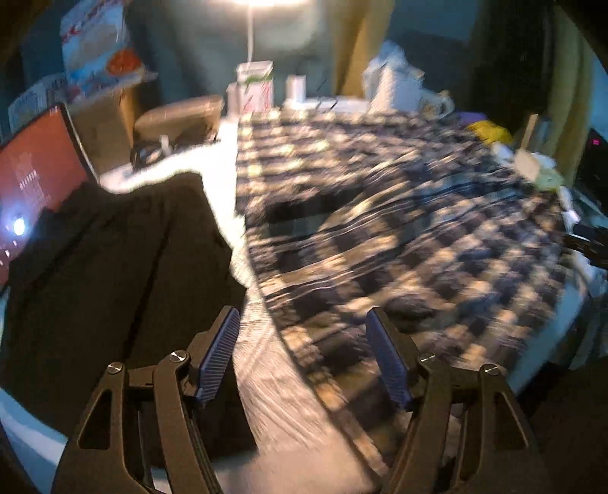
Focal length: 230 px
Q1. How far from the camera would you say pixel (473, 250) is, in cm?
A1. 17.3

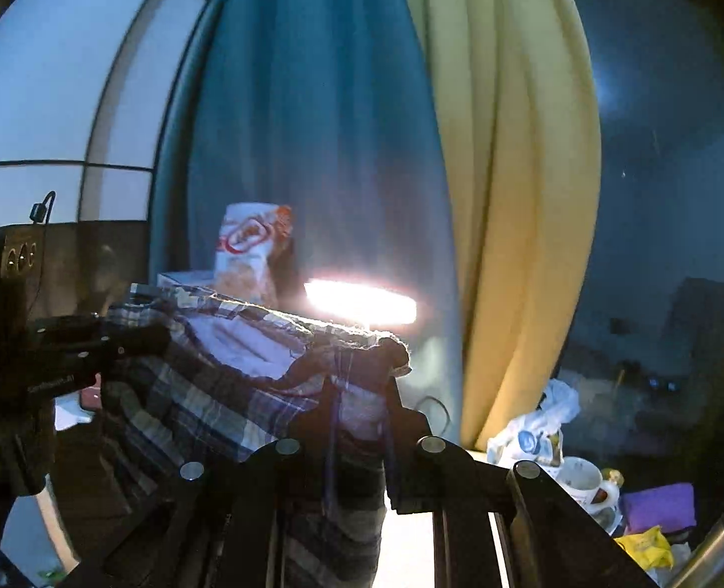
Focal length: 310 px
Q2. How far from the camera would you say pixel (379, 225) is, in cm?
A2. 46.2

